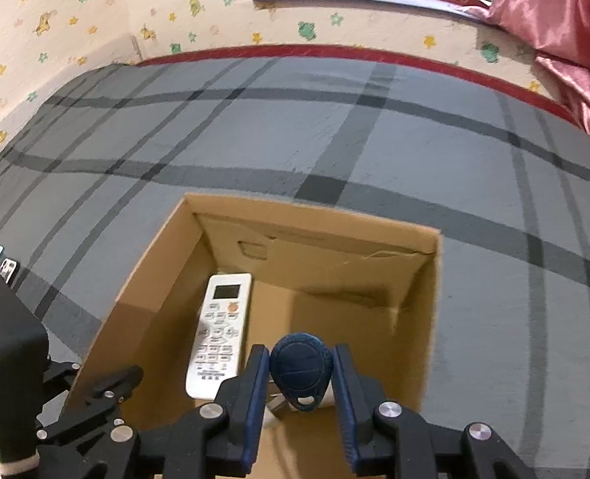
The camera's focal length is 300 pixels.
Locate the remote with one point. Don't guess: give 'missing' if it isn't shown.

x=220, y=333

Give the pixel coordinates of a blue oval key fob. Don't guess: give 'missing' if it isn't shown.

x=301, y=370

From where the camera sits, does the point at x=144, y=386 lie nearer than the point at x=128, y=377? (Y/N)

N

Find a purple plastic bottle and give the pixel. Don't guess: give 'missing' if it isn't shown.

missing

